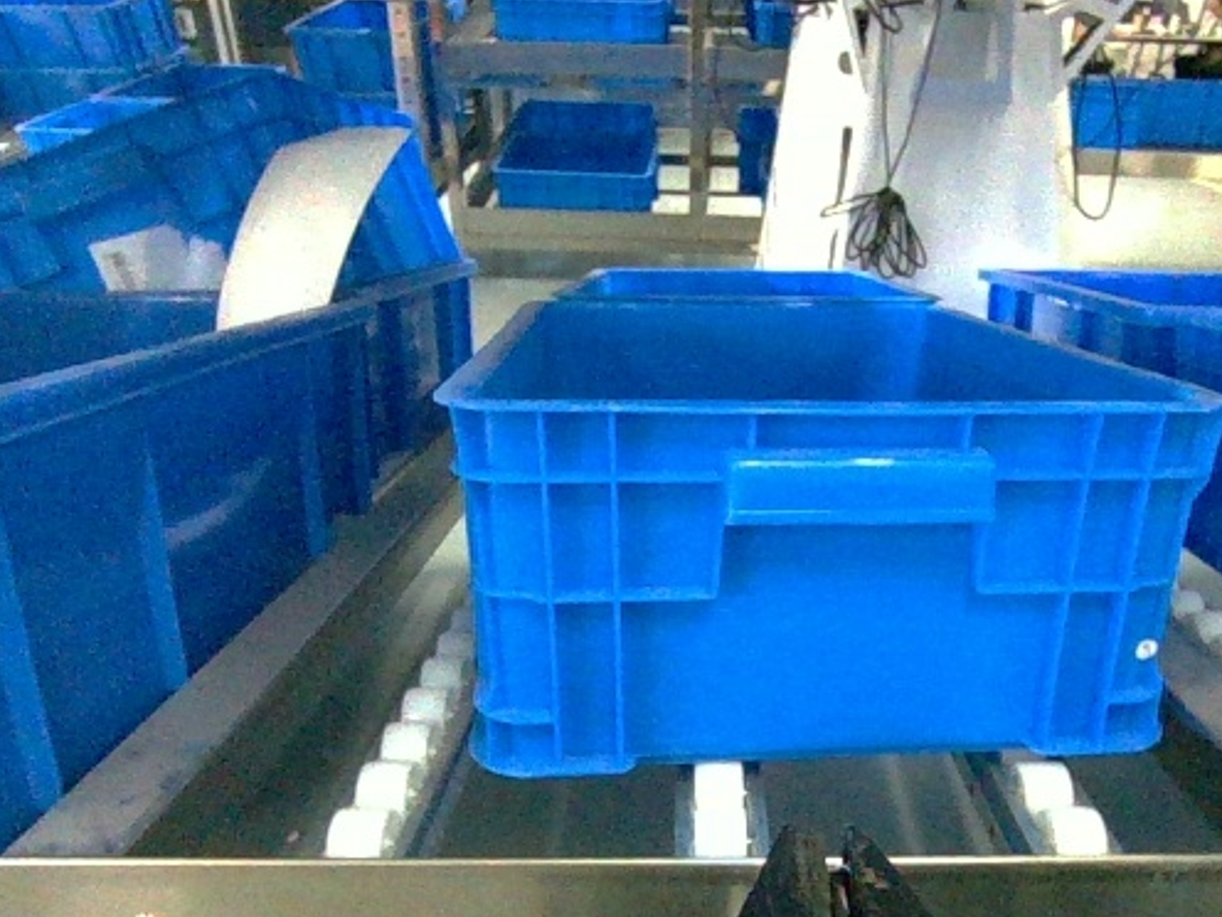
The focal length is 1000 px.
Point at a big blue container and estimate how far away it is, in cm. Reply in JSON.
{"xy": [141, 472], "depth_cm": 43.6}
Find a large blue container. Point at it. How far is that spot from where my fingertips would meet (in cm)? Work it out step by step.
Where the fingertips would meet: pixel (828, 825), depth ≈ 10.0 cm
Large blue container: pixel (777, 528), depth ≈ 39.2 cm
Forward = object depth − fingertip depth = 39.2 − 10.0 = 29.2 cm
Right of the fingertips ≈ 0.5 cm
Down from the fingertips ≈ -5.1 cm
Straight-line distance = √(forward² + right² + down²) = √(29.2² + 0.5² + (-5.1)²) = 29.6 cm
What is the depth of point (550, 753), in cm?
42.3
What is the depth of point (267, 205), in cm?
70.1
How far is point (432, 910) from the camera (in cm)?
34.9
